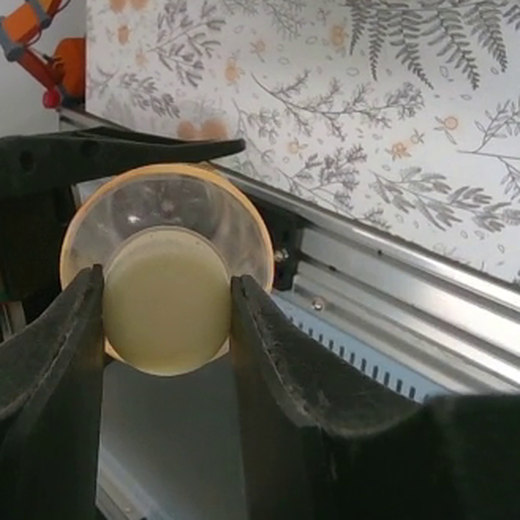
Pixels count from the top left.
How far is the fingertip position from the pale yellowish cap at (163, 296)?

0.005 m

